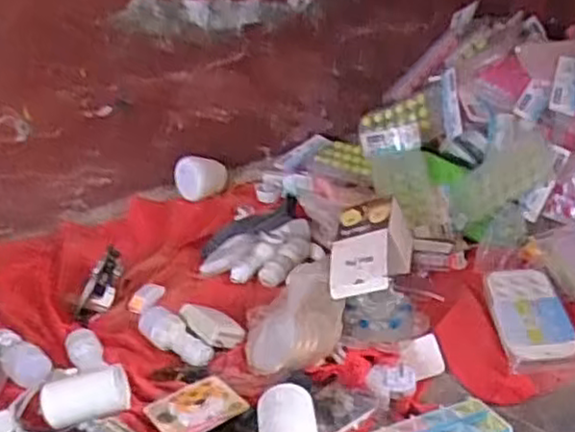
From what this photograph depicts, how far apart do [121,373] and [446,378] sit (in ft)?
1.681

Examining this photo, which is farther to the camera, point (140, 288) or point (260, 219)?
point (260, 219)

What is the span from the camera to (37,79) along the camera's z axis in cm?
142.5

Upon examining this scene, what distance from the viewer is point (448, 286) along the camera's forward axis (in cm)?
129.2

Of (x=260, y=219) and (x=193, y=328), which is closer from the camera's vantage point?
(x=193, y=328)

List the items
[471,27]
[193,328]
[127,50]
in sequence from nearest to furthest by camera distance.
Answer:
[193,328]
[127,50]
[471,27]

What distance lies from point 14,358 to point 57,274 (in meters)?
0.302

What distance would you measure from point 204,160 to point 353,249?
530 millimetres

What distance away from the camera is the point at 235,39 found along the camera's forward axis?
5.076 feet

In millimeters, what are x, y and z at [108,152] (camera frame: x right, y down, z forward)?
(-367, -128, 1560)

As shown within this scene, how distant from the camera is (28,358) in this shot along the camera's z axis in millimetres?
1149

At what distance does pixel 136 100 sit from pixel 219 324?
0.583 m

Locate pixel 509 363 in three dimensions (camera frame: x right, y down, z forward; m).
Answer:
(0.368, 0.244, 1.094)

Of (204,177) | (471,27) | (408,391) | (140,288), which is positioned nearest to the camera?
(408,391)

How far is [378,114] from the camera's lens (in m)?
1.675

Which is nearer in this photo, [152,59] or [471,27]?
[152,59]

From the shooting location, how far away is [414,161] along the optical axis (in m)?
1.566

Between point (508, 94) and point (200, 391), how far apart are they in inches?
38.56

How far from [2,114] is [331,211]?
638 millimetres

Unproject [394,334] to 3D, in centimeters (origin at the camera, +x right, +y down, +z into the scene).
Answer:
(18.0, 19.9, 113.9)

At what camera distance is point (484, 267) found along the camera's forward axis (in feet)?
4.345

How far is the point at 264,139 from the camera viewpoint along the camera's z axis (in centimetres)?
177.0

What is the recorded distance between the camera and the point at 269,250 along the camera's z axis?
4.431 feet
